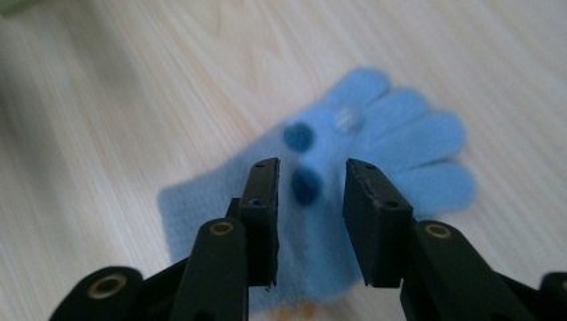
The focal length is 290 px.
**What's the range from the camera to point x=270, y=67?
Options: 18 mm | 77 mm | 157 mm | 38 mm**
157 mm

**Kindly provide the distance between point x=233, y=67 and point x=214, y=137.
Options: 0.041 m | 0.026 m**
0.041 m

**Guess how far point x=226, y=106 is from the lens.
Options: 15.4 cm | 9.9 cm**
15.4 cm

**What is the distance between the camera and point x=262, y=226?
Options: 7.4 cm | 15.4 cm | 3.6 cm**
7.4 cm

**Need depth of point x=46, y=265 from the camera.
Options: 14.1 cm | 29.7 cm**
14.1 cm

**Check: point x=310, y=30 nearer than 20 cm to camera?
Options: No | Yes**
Yes

